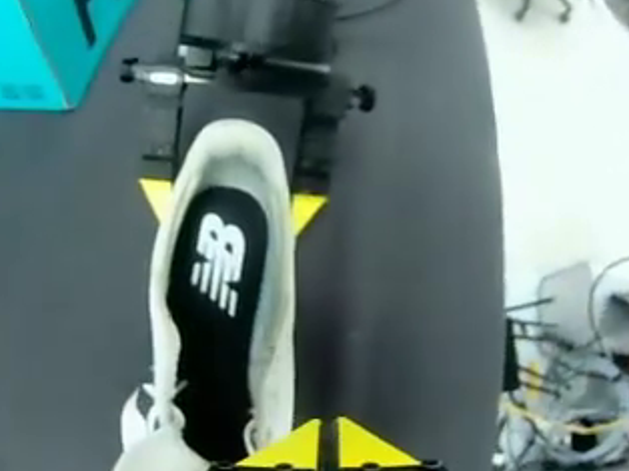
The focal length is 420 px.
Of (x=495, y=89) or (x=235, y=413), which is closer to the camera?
(x=235, y=413)

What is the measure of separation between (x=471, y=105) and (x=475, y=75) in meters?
0.05

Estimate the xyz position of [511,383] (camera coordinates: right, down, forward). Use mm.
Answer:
(509, 379, 961)

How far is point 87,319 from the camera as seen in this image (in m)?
0.27

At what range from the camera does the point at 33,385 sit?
24.1 cm

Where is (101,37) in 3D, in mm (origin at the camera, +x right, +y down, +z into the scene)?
(-194, -182, 320)

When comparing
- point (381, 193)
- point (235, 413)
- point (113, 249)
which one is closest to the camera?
point (235, 413)

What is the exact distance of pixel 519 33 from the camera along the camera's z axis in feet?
5.34

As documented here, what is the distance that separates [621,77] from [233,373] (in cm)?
248.7

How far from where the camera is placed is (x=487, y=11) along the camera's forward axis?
5.346 ft

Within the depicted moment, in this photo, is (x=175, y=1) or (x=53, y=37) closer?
(x=53, y=37)

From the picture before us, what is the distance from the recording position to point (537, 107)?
148.5cm

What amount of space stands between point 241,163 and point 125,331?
142mm

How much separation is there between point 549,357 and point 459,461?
88.8 centimetres

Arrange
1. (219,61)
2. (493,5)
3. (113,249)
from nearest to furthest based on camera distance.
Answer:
1. (219,61)
2. (113,249)
3. (493,5)

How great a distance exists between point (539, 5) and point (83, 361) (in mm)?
2406

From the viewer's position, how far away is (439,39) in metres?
0.42

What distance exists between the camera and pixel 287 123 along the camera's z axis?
343 millimetres

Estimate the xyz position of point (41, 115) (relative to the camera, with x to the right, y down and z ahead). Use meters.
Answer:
(-0.242, -0.110, 0.308)

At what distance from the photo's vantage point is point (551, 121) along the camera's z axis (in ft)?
4.85

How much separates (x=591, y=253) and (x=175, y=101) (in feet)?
5.05

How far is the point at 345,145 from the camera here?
0.34m

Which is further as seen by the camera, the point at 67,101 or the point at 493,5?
the point at 493,5
